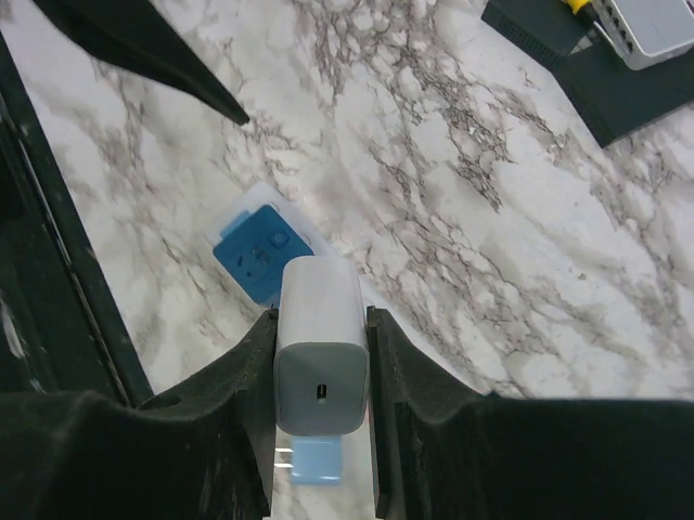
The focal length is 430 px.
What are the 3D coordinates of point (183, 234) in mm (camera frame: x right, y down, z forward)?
(-166, -28, 422)

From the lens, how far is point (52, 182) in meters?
0.433

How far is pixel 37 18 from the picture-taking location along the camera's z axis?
465 millimetres

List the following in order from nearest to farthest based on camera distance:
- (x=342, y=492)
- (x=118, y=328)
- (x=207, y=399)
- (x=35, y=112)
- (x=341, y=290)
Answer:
(x=207, y=399)
(x=341, y=290)
(x=342, y=492)
(x=118, y=328)
(x=35, y=112)

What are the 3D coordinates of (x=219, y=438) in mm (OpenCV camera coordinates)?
(-22, 29, 70)

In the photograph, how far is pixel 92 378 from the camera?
0.396m

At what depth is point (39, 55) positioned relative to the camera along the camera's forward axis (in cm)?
45.7

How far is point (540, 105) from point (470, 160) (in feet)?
0.336

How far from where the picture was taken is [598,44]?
43.8 cm

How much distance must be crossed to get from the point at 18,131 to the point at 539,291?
22.05 inches

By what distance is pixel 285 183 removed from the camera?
1.418ft

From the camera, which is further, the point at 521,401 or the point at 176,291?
the point at 176,291

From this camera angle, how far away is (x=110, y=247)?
1.374 feet

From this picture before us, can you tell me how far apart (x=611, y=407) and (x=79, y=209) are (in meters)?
0.495

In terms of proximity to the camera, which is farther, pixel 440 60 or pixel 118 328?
pixel 440 60

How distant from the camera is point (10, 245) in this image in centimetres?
41.9

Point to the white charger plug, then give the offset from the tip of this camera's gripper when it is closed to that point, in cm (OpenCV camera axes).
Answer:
(318, 309), offset (-0.4, -0.6, -2.2)

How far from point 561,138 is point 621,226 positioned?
11.0cm
